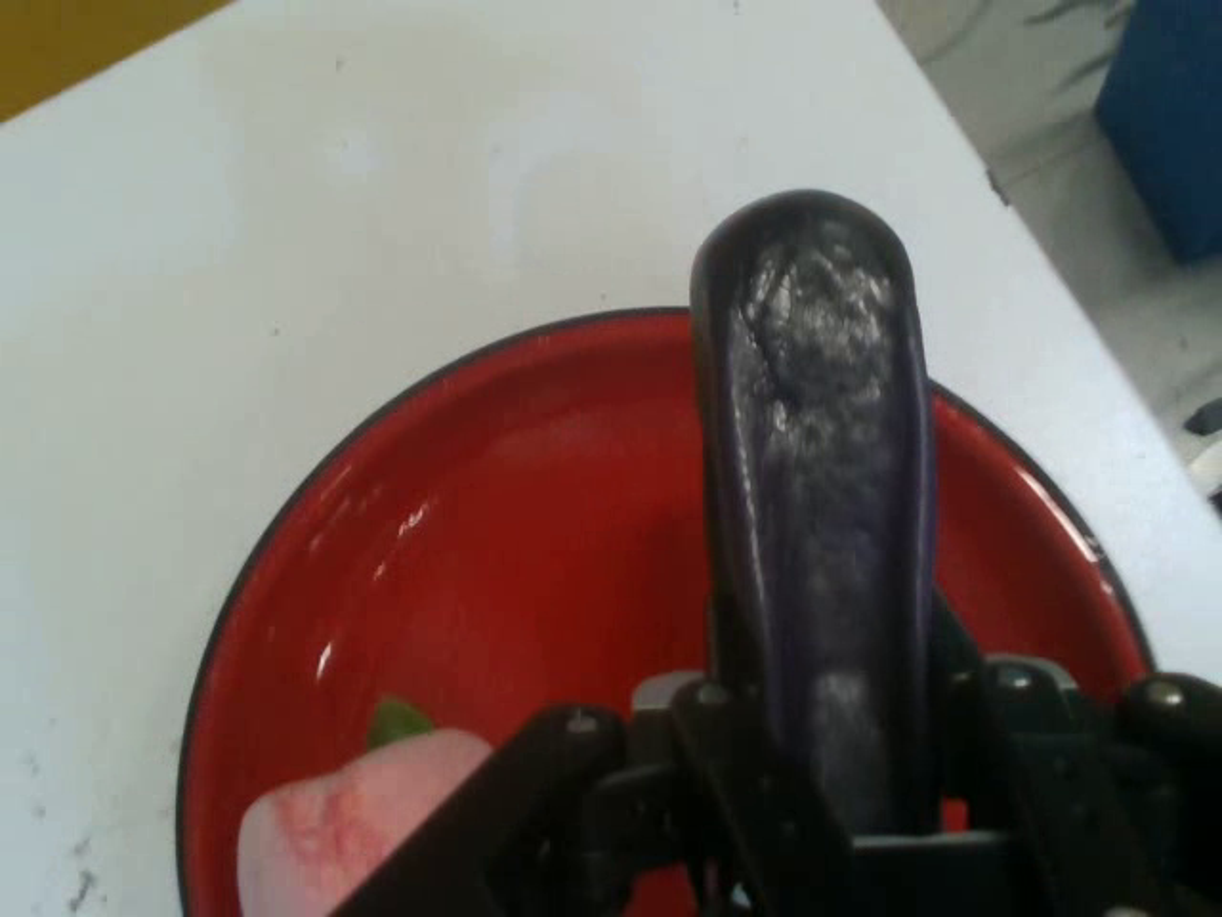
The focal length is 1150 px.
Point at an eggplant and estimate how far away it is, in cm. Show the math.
Location: (821, 480)
Endpoints: (708, 520), (933, 506)
Apparent span = sqrt((933 - 708)**2 + (520 - 506)**2) = 225 px
Physical span ~ 3.2 cm
Depth = focal length * physical span / apparent span = 1150 * 3.2 / 225 = 16.4 cm
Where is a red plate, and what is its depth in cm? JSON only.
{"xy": [499, 554], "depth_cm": 33.3}
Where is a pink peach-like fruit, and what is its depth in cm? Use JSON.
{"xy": [354, 831], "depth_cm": 26.0}
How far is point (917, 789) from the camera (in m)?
0.155
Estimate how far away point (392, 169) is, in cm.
38.0
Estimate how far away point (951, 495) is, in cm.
30.2
